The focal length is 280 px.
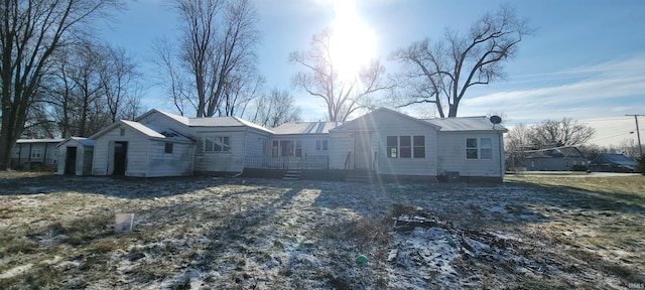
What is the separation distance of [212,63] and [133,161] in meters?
18.2

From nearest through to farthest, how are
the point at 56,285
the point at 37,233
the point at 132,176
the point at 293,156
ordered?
the point at 56,285 < the point at 37,233 < the point at 132,176 < the point at 293,156

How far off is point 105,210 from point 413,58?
34.3 metres

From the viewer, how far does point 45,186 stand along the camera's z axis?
35.6ft

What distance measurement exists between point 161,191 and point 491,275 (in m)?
10.8

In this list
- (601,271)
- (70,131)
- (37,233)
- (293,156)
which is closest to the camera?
(601,271)

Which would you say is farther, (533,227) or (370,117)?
(370,117)

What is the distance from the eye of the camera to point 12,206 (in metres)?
7.03

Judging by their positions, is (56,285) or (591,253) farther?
(591,253)

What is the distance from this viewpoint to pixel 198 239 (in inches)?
202

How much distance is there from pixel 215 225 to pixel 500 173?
50.4ft

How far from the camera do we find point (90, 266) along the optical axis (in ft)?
12.7

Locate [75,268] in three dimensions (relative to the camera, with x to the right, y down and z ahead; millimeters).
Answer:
(-3417, 1705, 3812)

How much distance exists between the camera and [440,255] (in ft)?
14.8

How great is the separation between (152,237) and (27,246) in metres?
1.79

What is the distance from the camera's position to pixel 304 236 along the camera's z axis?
5.47 m

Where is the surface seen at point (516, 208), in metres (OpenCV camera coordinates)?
(5.77, 1.90, 8.20)

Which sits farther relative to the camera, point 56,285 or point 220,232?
point 220,232

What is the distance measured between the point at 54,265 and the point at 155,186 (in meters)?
8.62

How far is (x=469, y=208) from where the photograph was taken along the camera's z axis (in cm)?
813

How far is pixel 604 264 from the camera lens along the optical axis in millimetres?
4324

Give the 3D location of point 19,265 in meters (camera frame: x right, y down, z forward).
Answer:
(-4.22, 1.68, 3.85)

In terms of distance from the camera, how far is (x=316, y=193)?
35.4 feet
